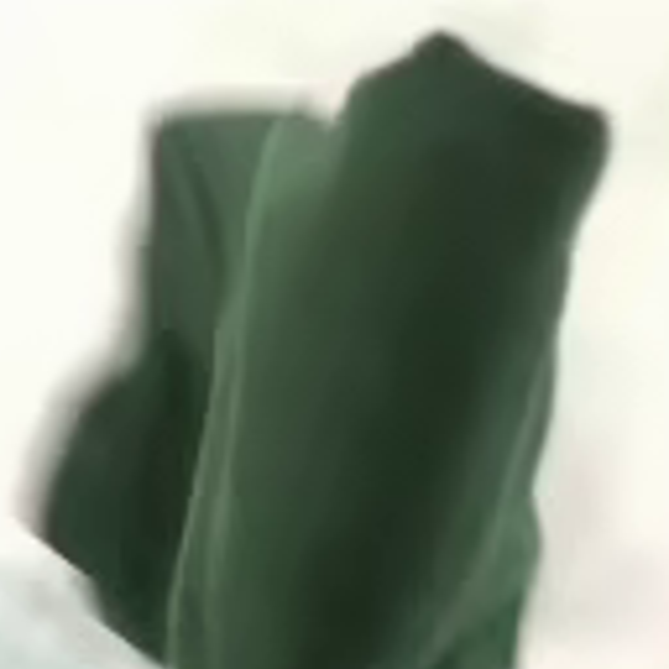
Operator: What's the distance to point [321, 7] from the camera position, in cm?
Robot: It's about 43.5 cm away.
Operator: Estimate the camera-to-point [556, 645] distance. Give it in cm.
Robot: It's roughly 38.8 cm from the lens.
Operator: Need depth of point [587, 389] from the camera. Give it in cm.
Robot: Point [587, 389] sits about 39.0 cm away.
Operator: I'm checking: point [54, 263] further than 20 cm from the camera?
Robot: Yep.
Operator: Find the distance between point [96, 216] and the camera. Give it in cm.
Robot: The camera is 47.2 cm from point [96, 216].
